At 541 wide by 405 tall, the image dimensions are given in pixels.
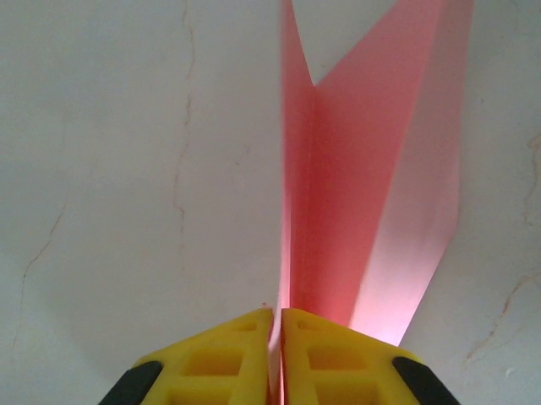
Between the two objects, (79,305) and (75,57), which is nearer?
(79,305)

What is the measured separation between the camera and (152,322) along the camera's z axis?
0.192 metres

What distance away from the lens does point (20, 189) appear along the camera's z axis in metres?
0.264

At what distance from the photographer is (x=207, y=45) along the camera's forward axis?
19.1 cm

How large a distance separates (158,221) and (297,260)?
0.091 metres

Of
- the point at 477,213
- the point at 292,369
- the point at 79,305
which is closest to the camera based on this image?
the point at 292,369

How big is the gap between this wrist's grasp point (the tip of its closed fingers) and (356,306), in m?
0.059

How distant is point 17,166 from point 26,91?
63 mm

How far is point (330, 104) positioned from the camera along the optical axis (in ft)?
0.509

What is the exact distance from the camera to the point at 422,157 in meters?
0.135

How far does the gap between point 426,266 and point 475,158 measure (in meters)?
0.046

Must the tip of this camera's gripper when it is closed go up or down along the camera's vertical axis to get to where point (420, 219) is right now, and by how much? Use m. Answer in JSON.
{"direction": "up", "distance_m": 0.028}

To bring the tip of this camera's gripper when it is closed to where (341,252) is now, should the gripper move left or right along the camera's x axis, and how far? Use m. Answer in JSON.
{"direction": "right", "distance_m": 0.029}

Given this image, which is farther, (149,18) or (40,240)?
(40,240)

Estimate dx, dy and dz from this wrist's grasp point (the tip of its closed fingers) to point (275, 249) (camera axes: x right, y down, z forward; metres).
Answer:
(0.001, -0.012, 0.068)

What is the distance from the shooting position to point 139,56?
0.215 m

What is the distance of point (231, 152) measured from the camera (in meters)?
0.178

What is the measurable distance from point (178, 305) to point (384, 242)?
116mm

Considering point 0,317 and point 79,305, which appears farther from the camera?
point 0,317

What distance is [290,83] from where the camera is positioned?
0.545 feet

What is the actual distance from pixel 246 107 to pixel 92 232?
0.135 m

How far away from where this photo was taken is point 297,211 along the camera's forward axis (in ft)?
0.517

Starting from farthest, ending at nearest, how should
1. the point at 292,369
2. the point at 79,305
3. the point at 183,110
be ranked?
the point at 79,305 → the point at 183,110 → the point at 292,369

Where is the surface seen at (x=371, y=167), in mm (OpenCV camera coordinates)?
(43, -15, 143)

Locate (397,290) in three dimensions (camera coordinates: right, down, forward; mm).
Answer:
(52, 36, 135)

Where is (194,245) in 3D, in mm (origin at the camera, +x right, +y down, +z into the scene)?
(-42, 24, 183)

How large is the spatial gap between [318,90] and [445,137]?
6.1cm
